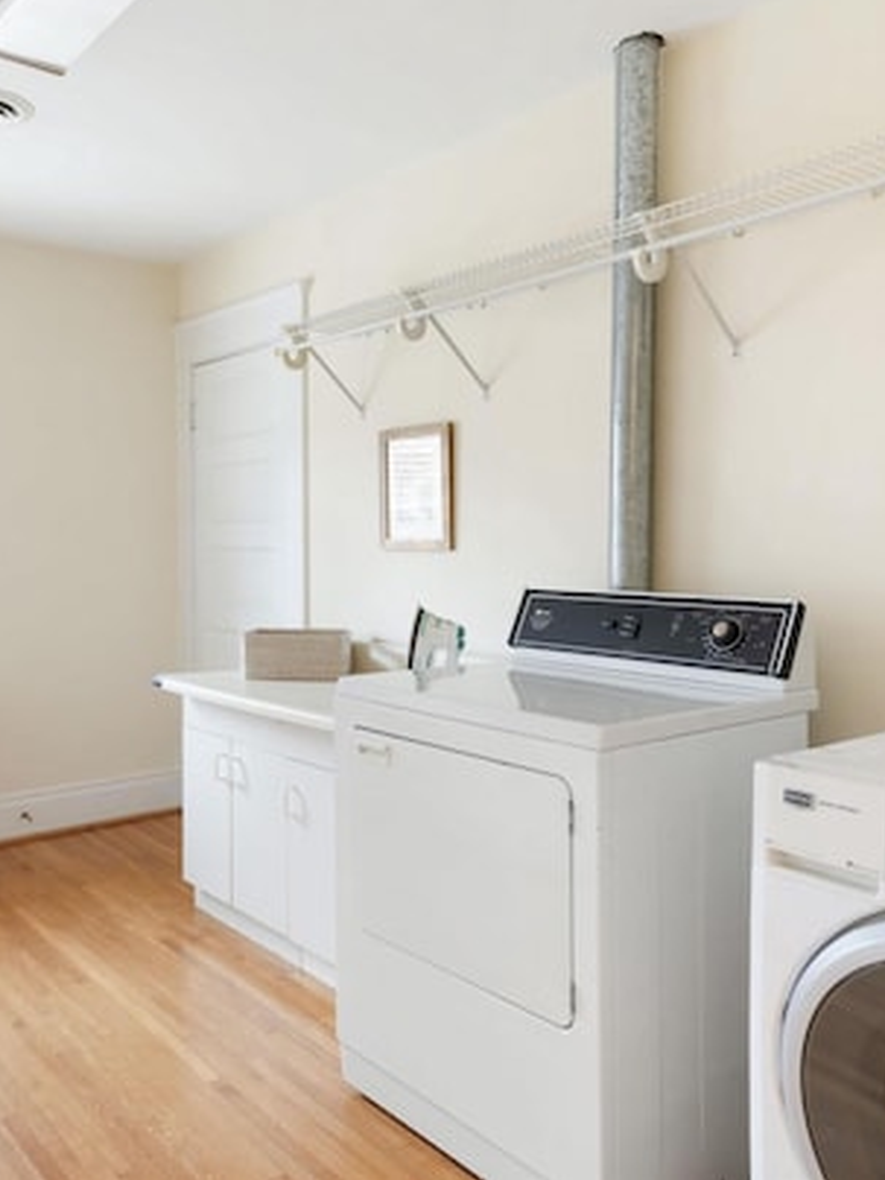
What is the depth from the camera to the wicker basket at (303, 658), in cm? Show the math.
Edges: (242, 655), (351, 655)
True span across the line of sight ≈ 35.1 cm
Span in pixels = 351 − 242 = 109 px
Focal length ≈ 990 px
Depth = focal length × true span / span in pixels = 990 × 35.1 / 109 = 318.8 cm
